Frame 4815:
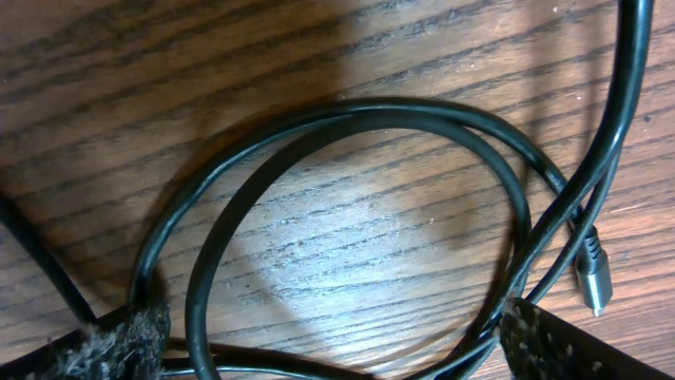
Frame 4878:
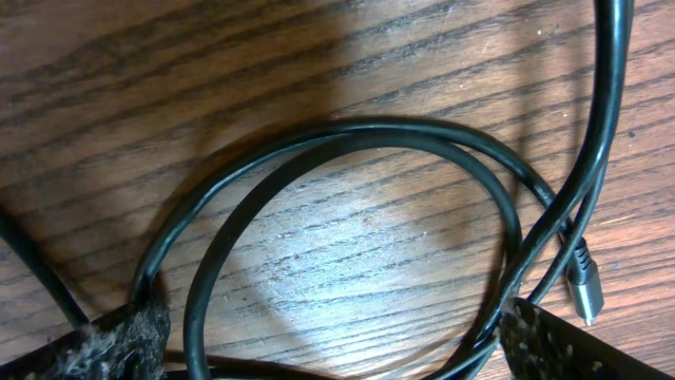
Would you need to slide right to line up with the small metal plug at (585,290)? Yes
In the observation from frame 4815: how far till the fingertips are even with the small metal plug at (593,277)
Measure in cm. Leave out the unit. 2.0
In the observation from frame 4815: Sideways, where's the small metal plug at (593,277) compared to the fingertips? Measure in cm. right 8.8
